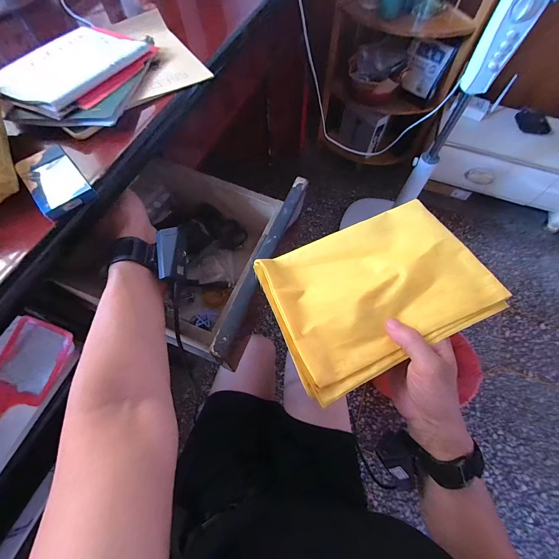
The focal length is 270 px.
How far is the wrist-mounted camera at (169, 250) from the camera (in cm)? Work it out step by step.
Endpoints: (171, 227), (175, 278)
Actual size ≈ 6.5 cm
Size in pixels = √((175 - 171)² + (278 - 227)²) = 51 px
Distance from the camera = focal length · actual size / size in pixels = 270 · 6.5 / 51 = 34.4 cm
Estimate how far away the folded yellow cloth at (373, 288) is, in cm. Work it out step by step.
Endpoints: (300, 380), (494, 274)
Actual size ≈ 24.5 cm
Size in pixels = √((494 - 300)² + (380 - 274)²) = 221 px
Distance from the camera = focal length · actual size / size in pixels = 270 · 24.5 / 221 = 29.9 cm
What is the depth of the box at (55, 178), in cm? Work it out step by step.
Endpoints: (36, 152), (73, 210)
Actual size ≈ 8.0 cm
Size in pixels = √((73 - 36)² + (210 - 152)²) = 69 px
Distance from the camera = focal length · actual size / size in pixels = 270 · 8.0 / 69 = 31.3 cm
